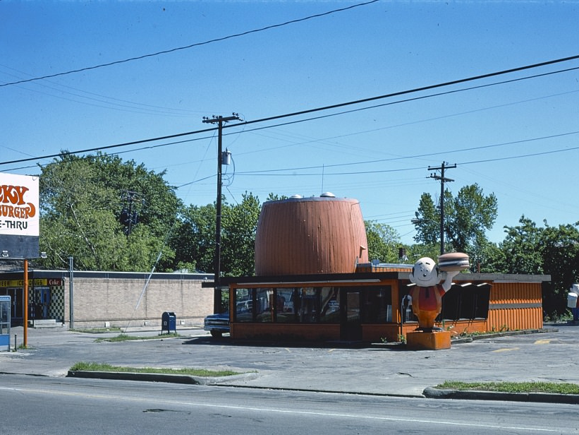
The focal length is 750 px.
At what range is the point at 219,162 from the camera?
38.7 m

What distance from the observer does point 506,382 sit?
49.9 ft

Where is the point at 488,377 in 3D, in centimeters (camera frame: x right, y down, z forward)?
(450, 361, 1695)

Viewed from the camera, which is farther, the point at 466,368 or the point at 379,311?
the point at 379,311

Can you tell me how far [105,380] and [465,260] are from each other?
1263 centimetres

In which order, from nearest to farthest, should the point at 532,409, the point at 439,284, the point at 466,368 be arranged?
the point at 532,409 → the point at 466,368 → the point at 439,284

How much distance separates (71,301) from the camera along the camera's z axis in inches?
1725

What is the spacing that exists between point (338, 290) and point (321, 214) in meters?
3.23

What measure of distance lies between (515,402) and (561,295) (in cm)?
3968

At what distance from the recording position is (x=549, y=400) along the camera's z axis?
13275 mm

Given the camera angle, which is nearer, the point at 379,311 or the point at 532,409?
the point at 532,409

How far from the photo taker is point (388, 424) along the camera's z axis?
405 inches

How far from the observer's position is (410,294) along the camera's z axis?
91.5ft

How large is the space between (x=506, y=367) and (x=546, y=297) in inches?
1350

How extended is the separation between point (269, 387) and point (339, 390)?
1.60 metres

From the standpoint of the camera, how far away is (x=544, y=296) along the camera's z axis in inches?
2010

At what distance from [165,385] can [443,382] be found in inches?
238

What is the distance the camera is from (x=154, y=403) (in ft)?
41.7

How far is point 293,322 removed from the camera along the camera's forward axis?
2972 centimetres

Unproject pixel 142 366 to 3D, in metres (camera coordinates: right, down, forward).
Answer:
(-4.00, 4.04, 20.23)

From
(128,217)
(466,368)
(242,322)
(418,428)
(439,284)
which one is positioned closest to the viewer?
(418,428)

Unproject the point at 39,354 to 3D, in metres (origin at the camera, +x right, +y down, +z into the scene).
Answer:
(-8.92, 4.88, 26.61)
